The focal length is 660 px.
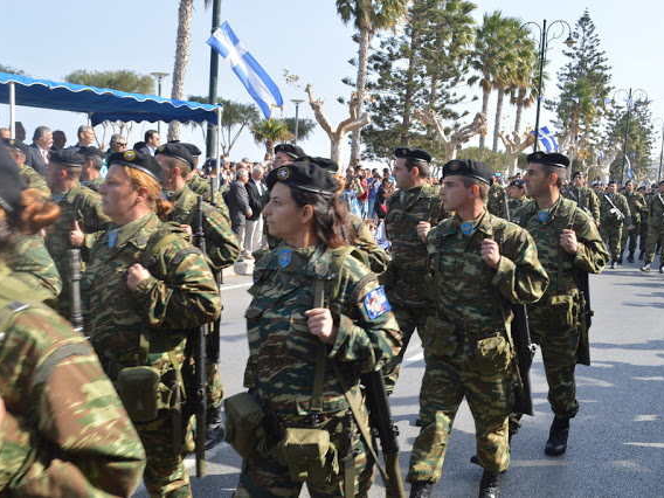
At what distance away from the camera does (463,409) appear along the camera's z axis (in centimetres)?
578

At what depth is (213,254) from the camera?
5201 mm

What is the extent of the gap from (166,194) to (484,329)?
3002mm

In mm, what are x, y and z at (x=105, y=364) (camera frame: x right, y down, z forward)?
(-1099, 560, 3232)

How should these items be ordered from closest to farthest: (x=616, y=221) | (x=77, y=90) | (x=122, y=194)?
(x=122, y=194) < (x=77, y=90) < (x=616, y=221)

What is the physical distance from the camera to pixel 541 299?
4.91 meters

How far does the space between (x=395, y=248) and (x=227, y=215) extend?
1491mm

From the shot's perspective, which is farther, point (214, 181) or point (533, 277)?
point (214, 181)

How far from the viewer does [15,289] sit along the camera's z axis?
1.40 metres

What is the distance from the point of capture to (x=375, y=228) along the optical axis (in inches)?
657

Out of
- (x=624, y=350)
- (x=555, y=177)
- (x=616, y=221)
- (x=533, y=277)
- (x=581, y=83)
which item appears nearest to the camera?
(x=533, y=277)

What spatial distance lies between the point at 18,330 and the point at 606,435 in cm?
501

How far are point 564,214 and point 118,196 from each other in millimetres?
3359

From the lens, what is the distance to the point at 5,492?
137 centimetres

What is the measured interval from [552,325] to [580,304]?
33 centimetres

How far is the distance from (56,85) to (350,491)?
940cm

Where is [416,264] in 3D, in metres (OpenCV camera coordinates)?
(0.68, 0.13, 5.36)

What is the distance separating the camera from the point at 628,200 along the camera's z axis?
20515 millimetres

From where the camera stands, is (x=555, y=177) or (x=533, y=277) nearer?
(x=533, y=277)

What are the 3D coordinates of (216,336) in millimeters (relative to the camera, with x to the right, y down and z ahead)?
(-847, 641, 4892)

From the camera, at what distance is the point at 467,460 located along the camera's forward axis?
4.68 m

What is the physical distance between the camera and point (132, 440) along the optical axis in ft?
4.91

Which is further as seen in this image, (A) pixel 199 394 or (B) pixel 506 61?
(B) pixel 506 61
